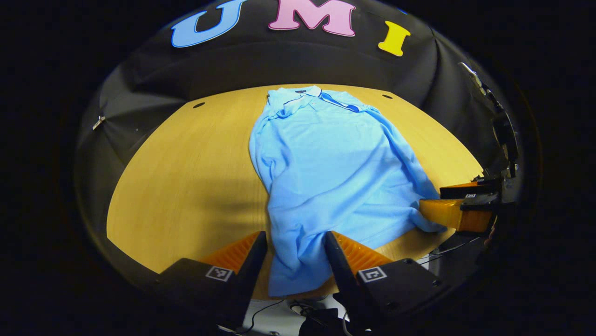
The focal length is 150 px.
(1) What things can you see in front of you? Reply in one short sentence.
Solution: I can see a light blue shirt, a table, colourful letters on a dark backdrop, and black grippers with orange fingers.
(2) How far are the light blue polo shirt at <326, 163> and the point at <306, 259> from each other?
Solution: 0.144 metres
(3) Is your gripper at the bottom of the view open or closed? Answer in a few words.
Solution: It's open.
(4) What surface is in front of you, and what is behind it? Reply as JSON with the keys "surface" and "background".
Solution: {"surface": "light wood-coloured table", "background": "black cloth-like backdrop"}
